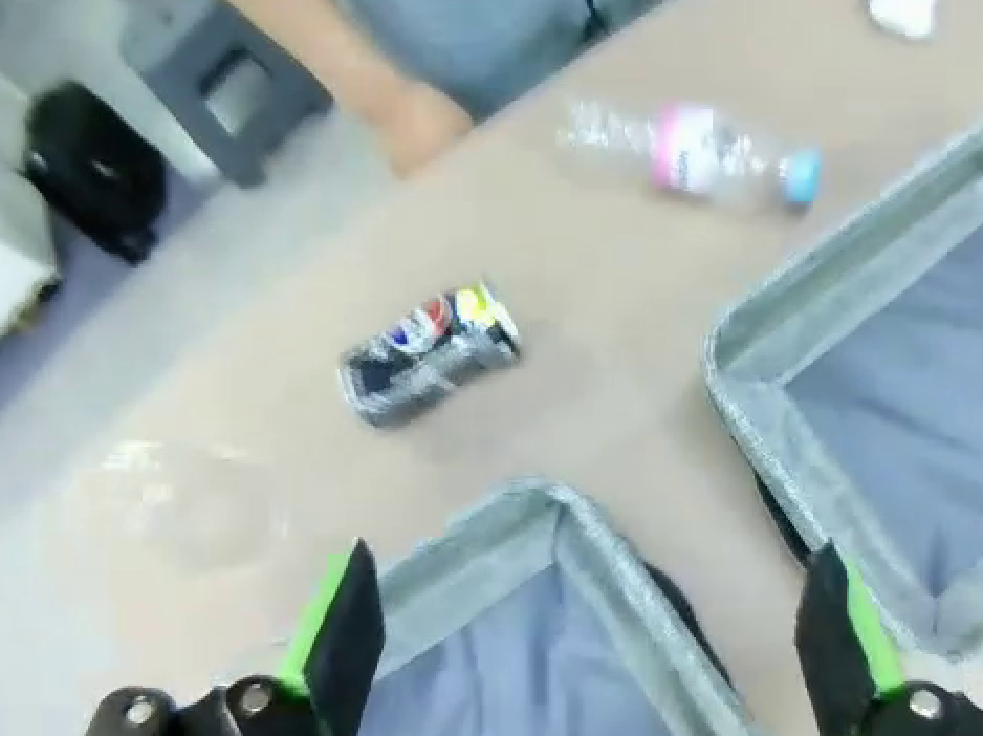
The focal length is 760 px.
Question: where is the bottle near [686, 149] relative to the dark can near [457, 336] in camera left/right, up/down, forward/back terms?
Answer: right by 0.160 metres, up by 0.140 metres and forward by 0.040 metres

Question: Would a 0.08 metres gap between the fingers be wide enough for the dark can near [457, 336]? Return a boolean.
Answer: true

